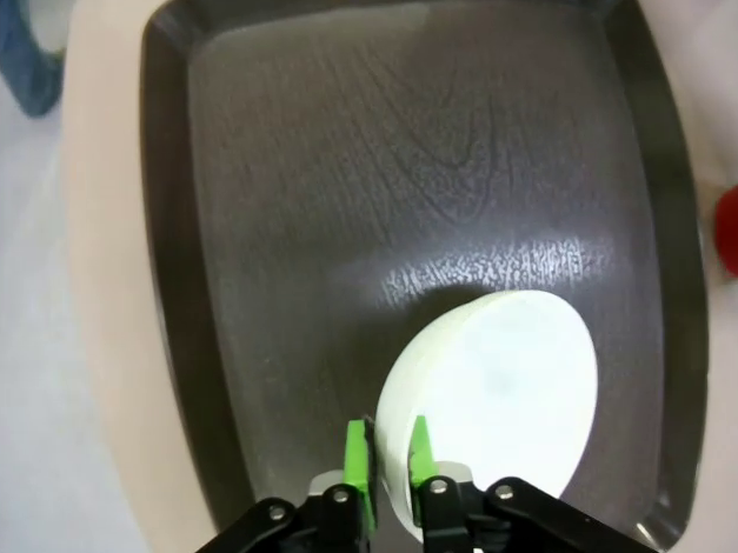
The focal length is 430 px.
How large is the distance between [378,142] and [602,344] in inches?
6.81

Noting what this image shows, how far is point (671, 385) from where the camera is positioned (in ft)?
0.734

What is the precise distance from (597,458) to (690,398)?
2.97 inches

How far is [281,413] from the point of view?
20.9 centimetres

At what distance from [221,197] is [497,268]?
148 mm

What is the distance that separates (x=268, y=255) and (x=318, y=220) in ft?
0.100

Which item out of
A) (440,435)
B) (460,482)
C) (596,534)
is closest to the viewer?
(596,534)

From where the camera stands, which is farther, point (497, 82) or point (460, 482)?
point (497, 82)

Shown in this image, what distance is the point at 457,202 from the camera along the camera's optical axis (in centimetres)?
21.7

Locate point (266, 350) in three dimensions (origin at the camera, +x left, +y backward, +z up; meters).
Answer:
(0.051, -0.208, -0.037)

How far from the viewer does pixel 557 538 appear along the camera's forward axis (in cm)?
7.2

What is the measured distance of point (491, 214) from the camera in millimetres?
219

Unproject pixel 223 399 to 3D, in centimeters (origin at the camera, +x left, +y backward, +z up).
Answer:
(7.4, -20.1, -6.2)

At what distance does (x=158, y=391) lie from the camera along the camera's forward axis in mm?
189

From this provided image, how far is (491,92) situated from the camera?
0.217m

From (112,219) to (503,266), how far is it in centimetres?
20.5

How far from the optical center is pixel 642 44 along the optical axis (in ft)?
0.697

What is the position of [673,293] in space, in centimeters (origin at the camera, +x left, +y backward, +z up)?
(-19.2, -22.1, -1.0)

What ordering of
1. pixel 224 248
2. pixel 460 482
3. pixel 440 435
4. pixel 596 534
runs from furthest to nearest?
pixel 224 248 > pixel 440 435 > pixel 460 482 > pixel 596 534

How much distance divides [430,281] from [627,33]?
0.220 metres

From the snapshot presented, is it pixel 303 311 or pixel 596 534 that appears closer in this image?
pixel 596 534

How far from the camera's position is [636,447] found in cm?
23.4

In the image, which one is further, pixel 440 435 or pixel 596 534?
pixel 440 435
